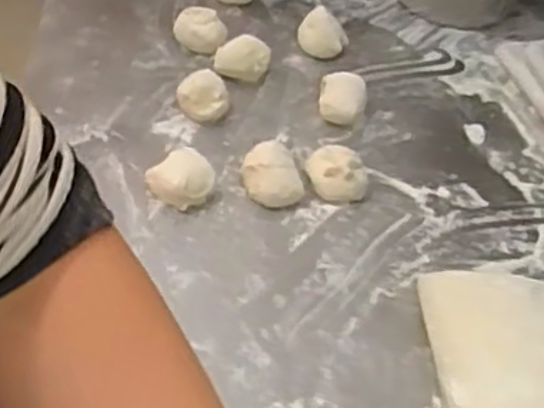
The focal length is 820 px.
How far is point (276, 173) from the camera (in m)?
0.67
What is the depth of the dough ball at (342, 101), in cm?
75.2
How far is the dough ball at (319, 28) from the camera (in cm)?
83.3
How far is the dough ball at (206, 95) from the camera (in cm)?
74.4
